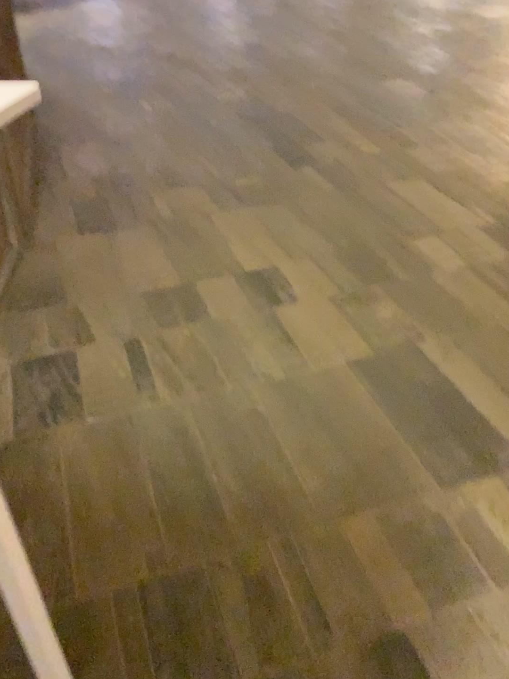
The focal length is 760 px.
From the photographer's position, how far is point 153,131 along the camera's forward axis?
15.0 ft

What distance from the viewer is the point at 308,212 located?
11.1ft

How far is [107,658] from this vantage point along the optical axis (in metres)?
1.55

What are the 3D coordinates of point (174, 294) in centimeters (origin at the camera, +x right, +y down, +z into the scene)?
(-30, -17, 281)

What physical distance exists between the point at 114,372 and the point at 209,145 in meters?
2.26

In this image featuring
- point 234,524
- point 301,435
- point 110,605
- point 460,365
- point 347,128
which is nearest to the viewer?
point 110,605

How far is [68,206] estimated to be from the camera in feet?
11.8

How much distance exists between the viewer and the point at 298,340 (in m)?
2.49

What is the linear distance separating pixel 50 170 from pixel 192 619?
2969 millimetres

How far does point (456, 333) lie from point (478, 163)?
5.54 ft

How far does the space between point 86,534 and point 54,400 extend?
1.91 feet

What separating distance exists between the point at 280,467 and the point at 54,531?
575 millimetres

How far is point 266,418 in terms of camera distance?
7.06ft

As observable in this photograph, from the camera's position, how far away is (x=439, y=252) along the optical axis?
3.00 m

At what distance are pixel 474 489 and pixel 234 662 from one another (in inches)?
28.9

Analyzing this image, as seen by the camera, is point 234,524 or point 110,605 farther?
point 234,524

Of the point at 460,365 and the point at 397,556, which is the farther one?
the point at 460,365

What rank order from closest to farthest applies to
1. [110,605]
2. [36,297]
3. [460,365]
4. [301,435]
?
[110,605]
[301,435]
[460,365]
[36,297]

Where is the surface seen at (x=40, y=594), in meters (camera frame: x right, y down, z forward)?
(-0.46, 0.54, 1.65)

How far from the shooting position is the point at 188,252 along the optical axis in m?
3.11

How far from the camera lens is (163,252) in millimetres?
3126

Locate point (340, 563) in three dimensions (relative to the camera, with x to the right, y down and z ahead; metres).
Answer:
(0.19, 0.50, 1.70)

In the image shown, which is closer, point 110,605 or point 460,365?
point 110,605
